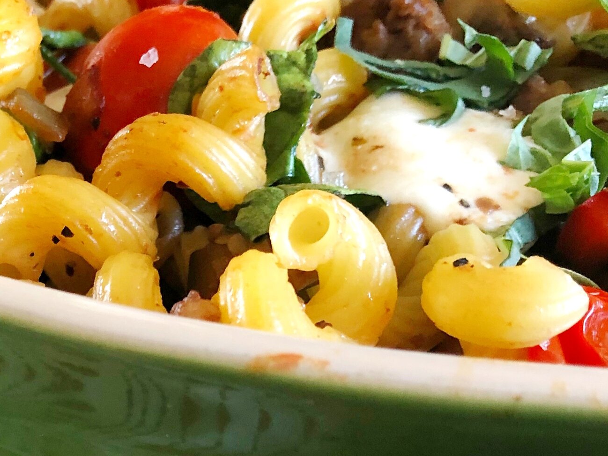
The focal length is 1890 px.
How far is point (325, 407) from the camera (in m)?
0.201
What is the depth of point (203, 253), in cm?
24.9
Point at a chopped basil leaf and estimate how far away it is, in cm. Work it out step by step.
Pixel: (452, 71)
Edges: (336, 48), (532, 74)
Span in the image = √((532 − 336)² + (74 − 48)²) = 198 px
Actual span ≈ 2.9 cm
Depth = focal length × actual span ÷ span in the image = 1890 × 2.9 ÷ 198 = 27.7 cm
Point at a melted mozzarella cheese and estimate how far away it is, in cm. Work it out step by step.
Pixel: (425, 160)
Edges: (308, 135), (539, 195)
Span in the image = √((539 − 308)² + (195 − 135)²) = 239 px
Actual span ≈ 3.3 cm
Depth = focal length × actual span ÷ span in the image = 1890 × 3.3 ÷ 239 = 26.1 cm
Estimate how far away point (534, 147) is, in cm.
25.8
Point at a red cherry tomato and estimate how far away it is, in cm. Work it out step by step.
Pixel: (133, 74)
Edges: (66, 148), (200, 7)
Span in the image = √((200 − 66)² + (148 − 7)²) = 195 px
Actual span ≈ 2.7 cm
Depth = focal length × actual span ÷ span in the image = 1890 × 2.7 ÷ 195 = 26.2 cm
